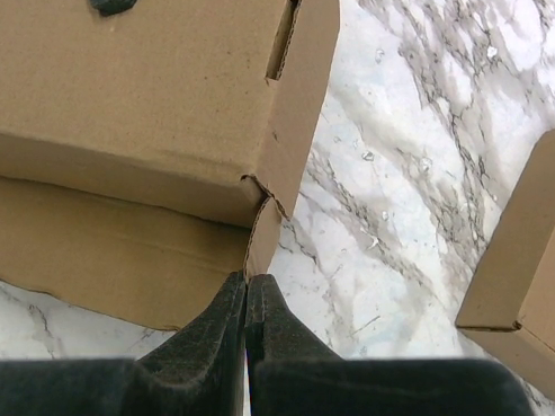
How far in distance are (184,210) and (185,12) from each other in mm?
72

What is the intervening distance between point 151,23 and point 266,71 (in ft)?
0.145

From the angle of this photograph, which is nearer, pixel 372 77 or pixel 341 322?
pixel 341 322

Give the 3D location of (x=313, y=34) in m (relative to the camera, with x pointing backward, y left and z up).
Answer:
(-0.164, -0.013, 0.063)

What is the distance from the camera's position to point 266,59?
0.142m

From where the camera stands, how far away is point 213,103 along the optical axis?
14.0cm

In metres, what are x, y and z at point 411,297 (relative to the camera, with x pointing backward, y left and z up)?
(-0.289, -0.088, -0.058)

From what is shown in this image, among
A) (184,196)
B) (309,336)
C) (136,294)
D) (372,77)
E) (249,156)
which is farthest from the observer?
(372,77)

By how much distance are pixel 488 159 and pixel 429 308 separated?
124 millimetres

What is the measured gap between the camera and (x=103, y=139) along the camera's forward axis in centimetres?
14.1

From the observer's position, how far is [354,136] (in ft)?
0.997

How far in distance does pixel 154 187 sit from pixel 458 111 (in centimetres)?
25.9

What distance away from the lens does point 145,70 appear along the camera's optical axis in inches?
5.72

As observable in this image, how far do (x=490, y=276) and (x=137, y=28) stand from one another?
0.840 feet

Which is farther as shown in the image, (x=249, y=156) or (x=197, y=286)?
(x=197, y=286)

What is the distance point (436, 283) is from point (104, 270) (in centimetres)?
21.2

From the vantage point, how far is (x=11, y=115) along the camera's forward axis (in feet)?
0.490

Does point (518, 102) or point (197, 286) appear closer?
point (197, 286)

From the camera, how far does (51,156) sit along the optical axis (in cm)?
15.9

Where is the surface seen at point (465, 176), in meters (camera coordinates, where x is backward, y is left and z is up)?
(-0.323, -0.136, 0.023)

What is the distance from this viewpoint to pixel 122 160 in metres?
0.142

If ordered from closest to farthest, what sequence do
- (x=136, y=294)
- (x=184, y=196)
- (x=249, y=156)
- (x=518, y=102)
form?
(x=249, y=156) < (x=184, y=196) < (x=136, y=294) < (x=518, y=102)

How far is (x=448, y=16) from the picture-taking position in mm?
354
